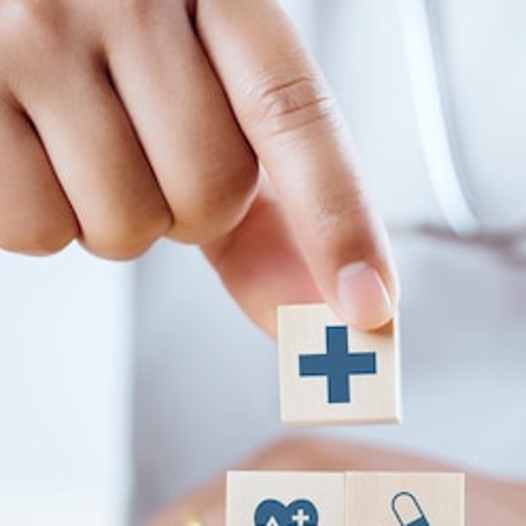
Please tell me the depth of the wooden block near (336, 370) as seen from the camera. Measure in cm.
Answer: 52.4
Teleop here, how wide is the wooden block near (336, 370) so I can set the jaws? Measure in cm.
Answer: 2.9
